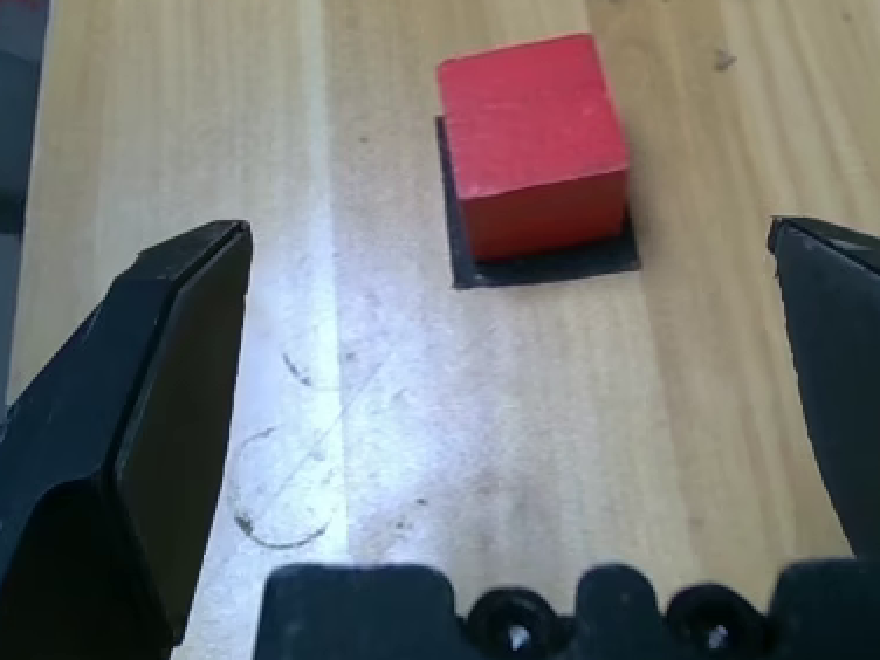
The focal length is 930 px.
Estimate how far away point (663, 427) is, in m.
0.22
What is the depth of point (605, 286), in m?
0.24
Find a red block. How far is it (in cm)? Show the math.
Location: (539, 160)
Edges: (518, 45), (554, 246)
Apparent span = sqrt((554 - 518)**2 + (246 - 45)**2) = 204 px
Physical span ~ 5.1 cm
Distance = focal length * physical span / apparent span = 930 * 5.1 / 204 = 23.2 cm
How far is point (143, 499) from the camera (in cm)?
8.5
